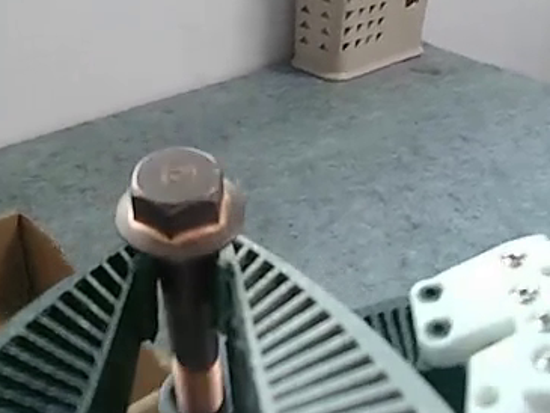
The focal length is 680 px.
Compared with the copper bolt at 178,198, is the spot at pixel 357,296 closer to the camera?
no
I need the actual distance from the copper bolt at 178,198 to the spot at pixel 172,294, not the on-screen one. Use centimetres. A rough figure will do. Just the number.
2
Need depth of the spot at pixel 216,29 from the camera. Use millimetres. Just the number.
604
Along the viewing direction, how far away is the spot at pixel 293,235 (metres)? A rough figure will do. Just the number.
0.44
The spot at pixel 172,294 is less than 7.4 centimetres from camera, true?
no
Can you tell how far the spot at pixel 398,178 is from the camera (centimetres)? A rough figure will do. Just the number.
51
